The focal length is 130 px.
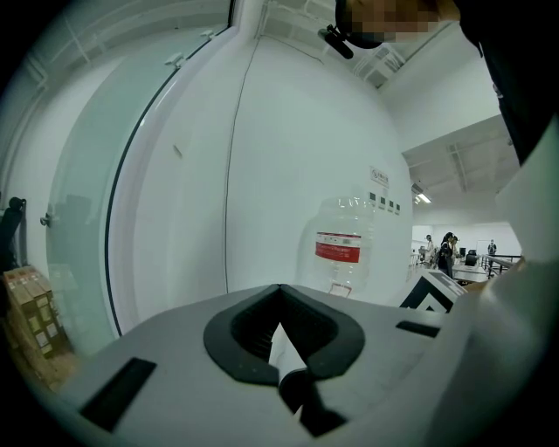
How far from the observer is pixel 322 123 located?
2.316ft

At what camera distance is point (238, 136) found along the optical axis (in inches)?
22.05

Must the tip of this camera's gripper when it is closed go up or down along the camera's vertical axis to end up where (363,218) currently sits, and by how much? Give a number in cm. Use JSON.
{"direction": "up", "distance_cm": 6.6}

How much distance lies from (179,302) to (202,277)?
6.95 inches

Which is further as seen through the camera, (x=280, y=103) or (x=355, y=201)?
(x=280, y=103)

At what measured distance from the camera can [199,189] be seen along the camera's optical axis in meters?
0.503

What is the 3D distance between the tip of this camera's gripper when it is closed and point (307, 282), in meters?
0.576

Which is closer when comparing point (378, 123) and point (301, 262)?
point (301, 262)

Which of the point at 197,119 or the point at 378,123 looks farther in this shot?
the point at 378,123

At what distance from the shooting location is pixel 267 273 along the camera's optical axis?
22.21 inches

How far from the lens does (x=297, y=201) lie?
62.2 cm

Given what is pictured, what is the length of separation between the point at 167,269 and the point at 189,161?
1.593ft

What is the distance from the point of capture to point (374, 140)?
856 mm

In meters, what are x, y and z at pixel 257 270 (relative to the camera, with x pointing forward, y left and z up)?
(0.552, 0.100, -0.211)

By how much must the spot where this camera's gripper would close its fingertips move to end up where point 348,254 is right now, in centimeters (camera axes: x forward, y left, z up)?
(30.4, -22.4, -5.7)

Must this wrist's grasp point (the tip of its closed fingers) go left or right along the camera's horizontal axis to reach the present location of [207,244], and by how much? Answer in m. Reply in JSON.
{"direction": "left", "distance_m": 0.309}

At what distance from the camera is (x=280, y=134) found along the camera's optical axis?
0.620 metres

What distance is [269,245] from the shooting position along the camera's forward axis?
1.880 ft

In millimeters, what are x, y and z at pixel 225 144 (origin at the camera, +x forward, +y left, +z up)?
(541, 255, 366)

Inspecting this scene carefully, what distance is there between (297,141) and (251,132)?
248 mm

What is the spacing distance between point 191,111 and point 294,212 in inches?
30.20

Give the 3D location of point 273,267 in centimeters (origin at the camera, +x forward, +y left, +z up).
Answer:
(57.3, 2.8, -20.5)

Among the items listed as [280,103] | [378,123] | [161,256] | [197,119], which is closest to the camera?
[161,256]

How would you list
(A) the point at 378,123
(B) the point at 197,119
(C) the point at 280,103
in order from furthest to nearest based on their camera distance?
(A) the point at 378,123, (C) the point at 280,103, (B) the point at 197,119

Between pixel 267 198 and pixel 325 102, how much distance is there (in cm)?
87.5

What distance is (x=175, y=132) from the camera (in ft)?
1.526

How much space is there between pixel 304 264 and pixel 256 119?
790 millimetres
